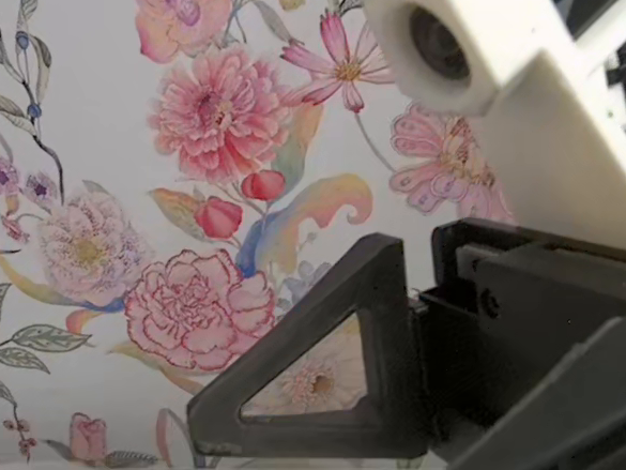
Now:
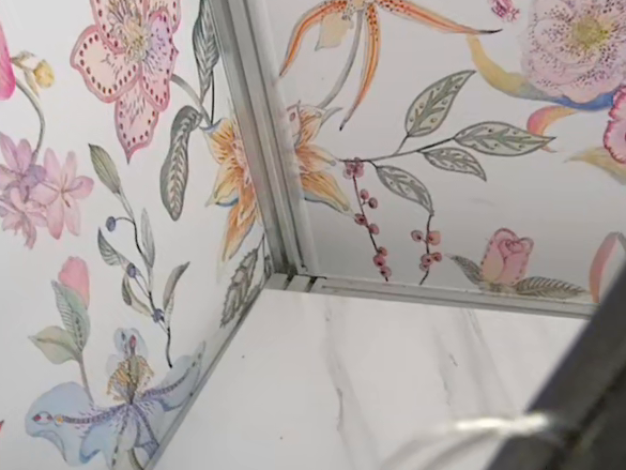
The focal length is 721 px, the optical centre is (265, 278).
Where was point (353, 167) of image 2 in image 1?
out of view
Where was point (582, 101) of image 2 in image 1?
[102, 305]
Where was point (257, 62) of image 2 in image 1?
out of view
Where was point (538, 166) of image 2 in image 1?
[87, 359]
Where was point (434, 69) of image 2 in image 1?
out of view
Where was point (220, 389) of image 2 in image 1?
out of view
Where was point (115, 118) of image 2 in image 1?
out of view
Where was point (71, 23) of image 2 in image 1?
out of view
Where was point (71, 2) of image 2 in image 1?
out of view
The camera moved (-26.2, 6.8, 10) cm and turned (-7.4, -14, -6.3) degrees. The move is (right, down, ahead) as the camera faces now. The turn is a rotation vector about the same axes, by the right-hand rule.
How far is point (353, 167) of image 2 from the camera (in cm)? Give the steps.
In image 1: out of view, so can't triangulate
Estimated depth ~ 78.0 cm
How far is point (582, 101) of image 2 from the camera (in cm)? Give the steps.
In image 1: (102, 305)
Lens distortion: small, but non-square pixels can throw off triangulation
Estimated depth ~ 63.7 cm
